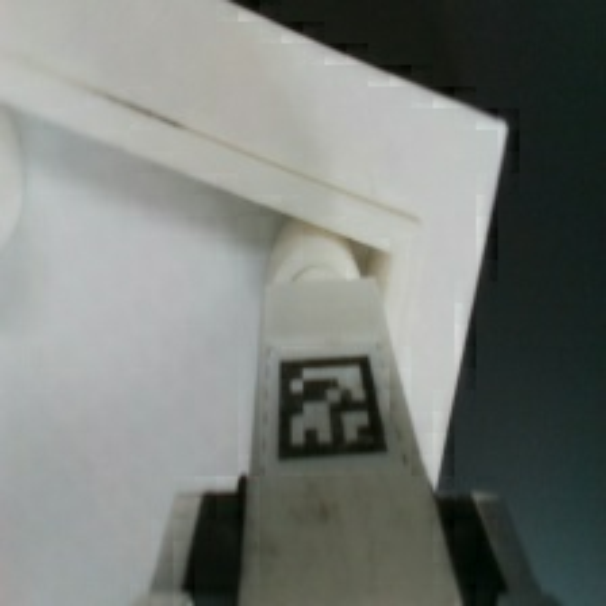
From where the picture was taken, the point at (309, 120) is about 121 mm away.
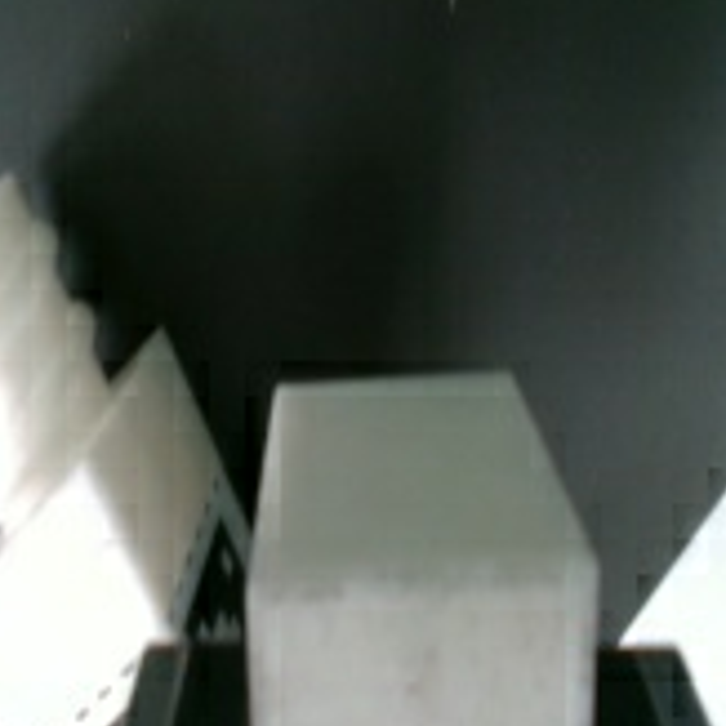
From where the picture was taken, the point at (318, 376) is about 128 mm away.
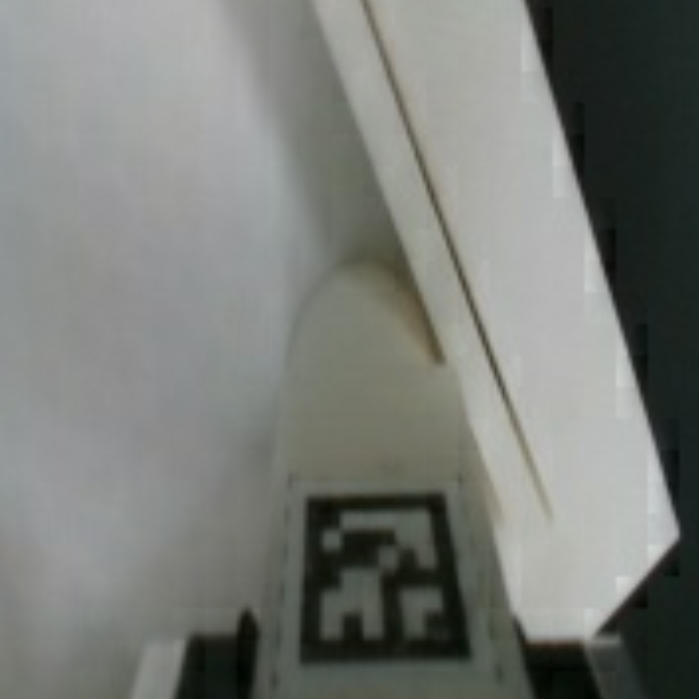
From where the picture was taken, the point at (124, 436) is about 141 mm away.
